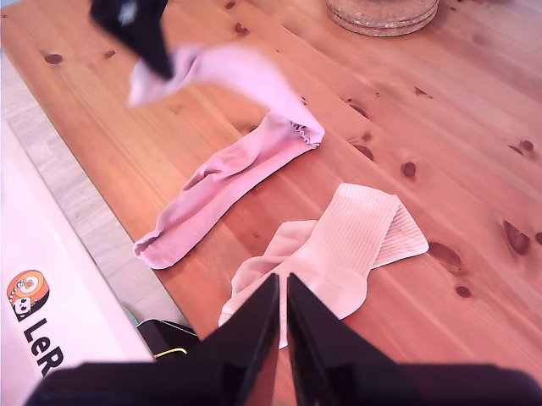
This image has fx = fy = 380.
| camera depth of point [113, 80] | 55.3 cm |
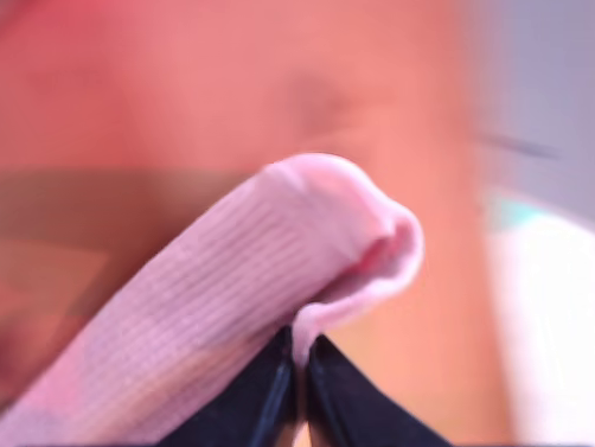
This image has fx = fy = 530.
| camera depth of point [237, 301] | 12.7 cm |
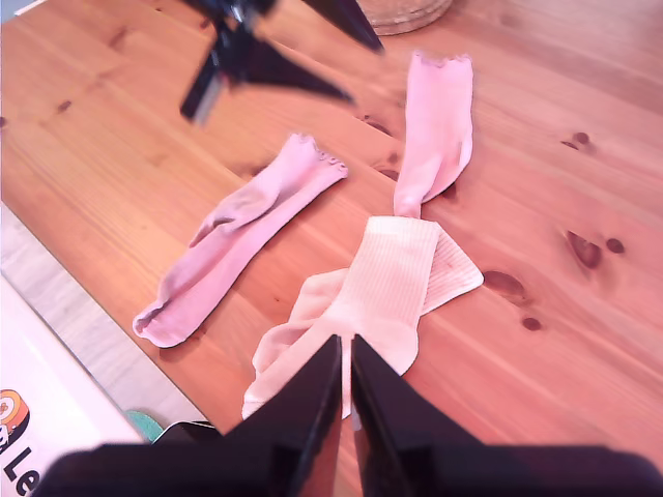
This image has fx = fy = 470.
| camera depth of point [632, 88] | 50.7 cm |
